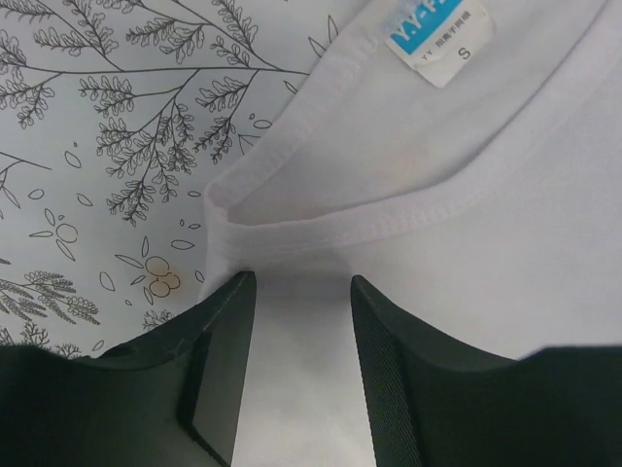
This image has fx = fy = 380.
[request] Which way must you shift to be aligned with the blue tag @ x=406, y=41: left or right?
[reply] right
[request] how far sideways is the white t-shirt @ x=469, y=195 from the tool tip
Answer in centimeters. Positive means left.
[reply] -6
[request] What's the camera depth reading for the blue tag @ x=406, y=41 (centimeters)?
[reply] 13
